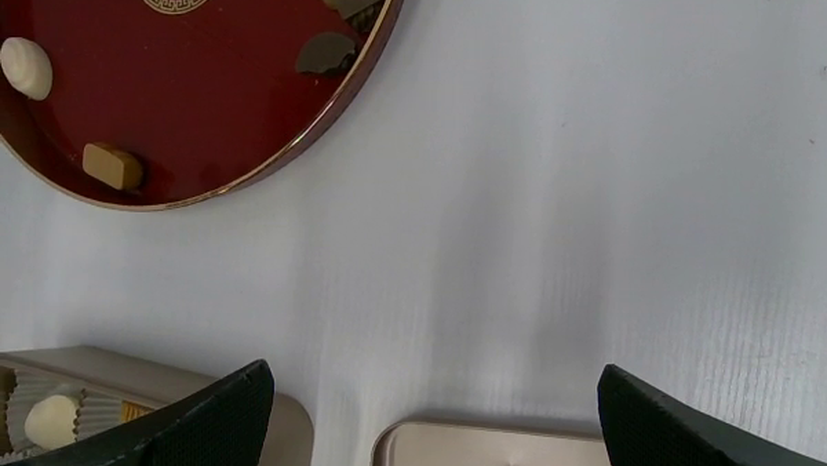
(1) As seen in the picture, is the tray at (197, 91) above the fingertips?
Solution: Yes.
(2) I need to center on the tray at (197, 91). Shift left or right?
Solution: Left.
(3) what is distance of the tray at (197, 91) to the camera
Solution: 301 mm.
